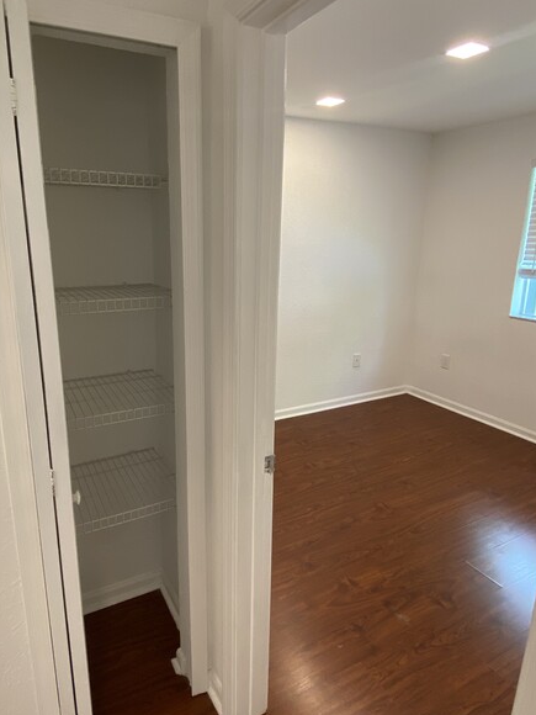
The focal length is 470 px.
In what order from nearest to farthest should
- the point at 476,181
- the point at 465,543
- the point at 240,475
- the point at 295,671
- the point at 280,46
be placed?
the point at 280,46
the point at 240,475
the point at 295,671
the point at 465,543
the point at 476,181

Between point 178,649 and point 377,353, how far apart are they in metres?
3.38

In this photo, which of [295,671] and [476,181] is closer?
[295,671]

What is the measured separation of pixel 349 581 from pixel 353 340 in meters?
2.49

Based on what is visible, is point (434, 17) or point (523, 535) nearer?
point (434, 17)

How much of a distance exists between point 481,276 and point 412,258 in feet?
2.21

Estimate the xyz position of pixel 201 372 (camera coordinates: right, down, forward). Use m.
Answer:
(-0.21, 0.04, 1.39)

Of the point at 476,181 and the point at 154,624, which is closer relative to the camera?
the point at 154,624

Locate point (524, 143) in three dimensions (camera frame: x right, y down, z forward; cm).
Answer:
(193, -164, 377)

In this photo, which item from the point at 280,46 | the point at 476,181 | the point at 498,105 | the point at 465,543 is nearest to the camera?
the point at 280,46

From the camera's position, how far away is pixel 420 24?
6.34ft

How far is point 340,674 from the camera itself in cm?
187

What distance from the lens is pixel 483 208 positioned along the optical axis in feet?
13.5

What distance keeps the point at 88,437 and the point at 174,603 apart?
84 cm

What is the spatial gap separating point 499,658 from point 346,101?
316 centimetres

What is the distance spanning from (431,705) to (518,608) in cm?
74

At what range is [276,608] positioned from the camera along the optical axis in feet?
7.05

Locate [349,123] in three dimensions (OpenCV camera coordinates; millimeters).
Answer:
(651, -1939, 3923)

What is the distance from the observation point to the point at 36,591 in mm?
1293

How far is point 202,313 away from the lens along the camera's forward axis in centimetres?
135

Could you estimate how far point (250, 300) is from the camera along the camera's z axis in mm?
1265

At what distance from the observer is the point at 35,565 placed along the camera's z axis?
4.17 feet

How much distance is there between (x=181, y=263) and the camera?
4.26 ft
